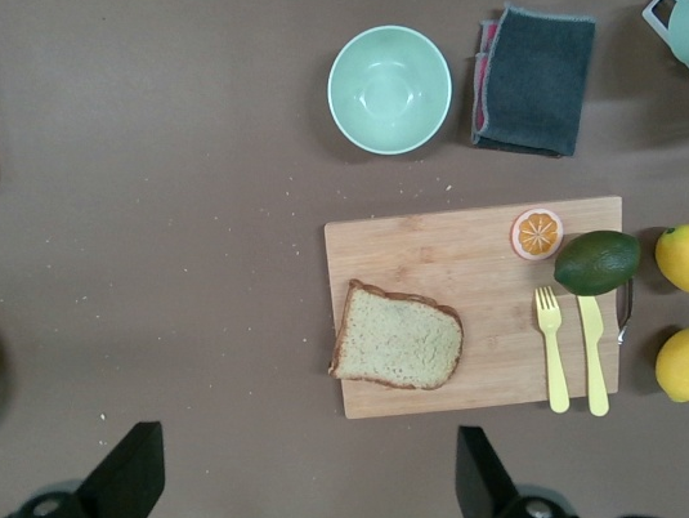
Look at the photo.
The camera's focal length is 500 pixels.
> how far is the surface at (504, 501) from the surface at (517, 290) in real life
A rough figure will do.
48 centimeters
> Estimate the real-world distance between the surface at (585, 71) and the surface at (128, 259). A rough figure will do.
54 centimeters
> Depth of the surface at (411, 450) from the viewer? A rough figure will do.
63 centimeters
